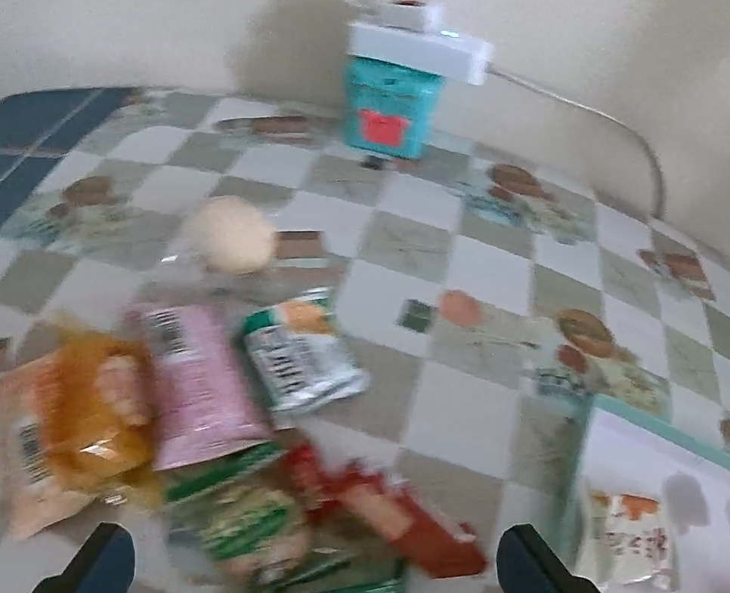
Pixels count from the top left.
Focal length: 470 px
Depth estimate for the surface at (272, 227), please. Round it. 31 centimetres
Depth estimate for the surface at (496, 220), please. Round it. 38 centimetres
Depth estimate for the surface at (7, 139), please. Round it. 41 centimetres
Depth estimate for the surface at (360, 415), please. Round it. 25 centimetres
